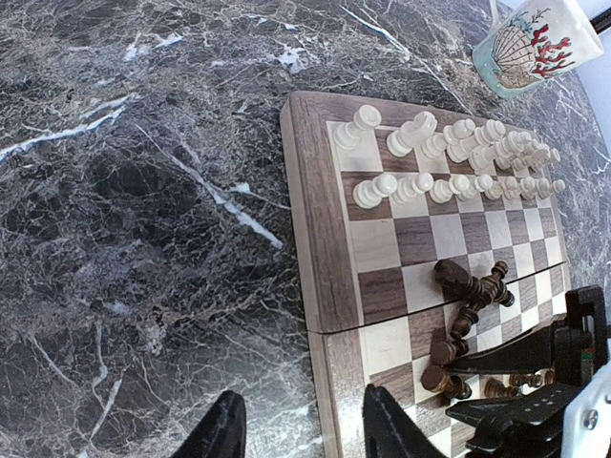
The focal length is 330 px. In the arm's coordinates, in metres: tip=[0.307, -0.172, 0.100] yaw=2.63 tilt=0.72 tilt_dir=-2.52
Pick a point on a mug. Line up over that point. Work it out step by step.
Mug: pixel (548, 37)
Where the gripper would land: (249, 359)
Gap right in the picture ≈ 0.247 m
Gap up in the picture ≈ 0.255 m
Picture right, in the arm's axes = (cos(yaw), sin(yaw)) = (cos(2.63), sin(2.63)) = (-0.872, 0.490)
Picture up, in the arm's axes = (-sin(yaw), cos(yaw)) = (-0.490, -0.872)
Move = gap right × picture right + gap up × picture up = 0.247 × (-0.872, 0.490) + 0.255 × (-0.490, -0.872) = (-0.340, -0.101) m
Target = tip + move = (0.307, -0.172) + (-0.340, -0.101) = (-0.033, -0.273) m
Length of the move = √((-0.340)² + (-0.101)²) = 0.355 m
Already lined up (within 0.02 m)? 0.355 ≥ 0.02, so no
